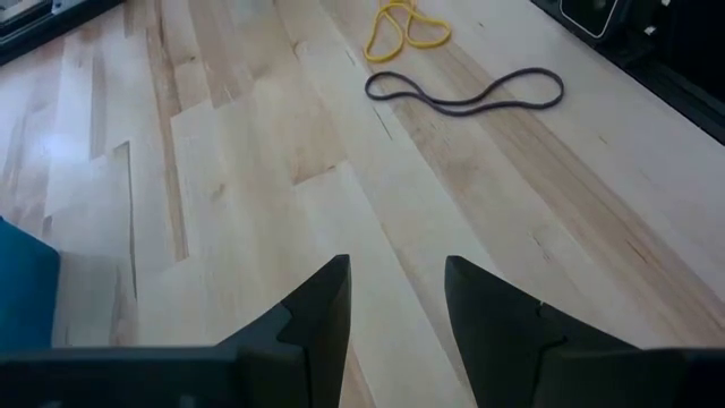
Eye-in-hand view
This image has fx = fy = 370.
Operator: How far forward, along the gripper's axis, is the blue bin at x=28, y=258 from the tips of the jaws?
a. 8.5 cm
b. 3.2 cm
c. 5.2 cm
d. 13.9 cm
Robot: d. 13.9 cm
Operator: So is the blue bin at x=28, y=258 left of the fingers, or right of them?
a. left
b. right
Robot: a. left
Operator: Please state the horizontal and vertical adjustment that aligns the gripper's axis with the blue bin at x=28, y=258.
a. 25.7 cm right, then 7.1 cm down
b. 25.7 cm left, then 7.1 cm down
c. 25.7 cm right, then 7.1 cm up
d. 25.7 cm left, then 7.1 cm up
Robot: b. 25.7 cm left, then 7.1 cm down
